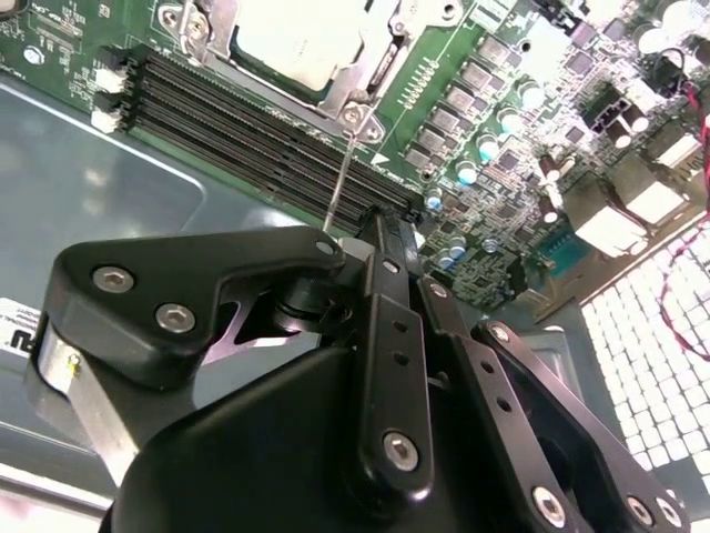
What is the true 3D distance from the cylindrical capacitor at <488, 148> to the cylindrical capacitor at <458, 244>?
5.6 cm.
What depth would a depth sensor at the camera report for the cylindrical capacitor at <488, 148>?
18.6 cm.
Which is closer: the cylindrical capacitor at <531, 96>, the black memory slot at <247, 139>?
The cylindrical capacitor.
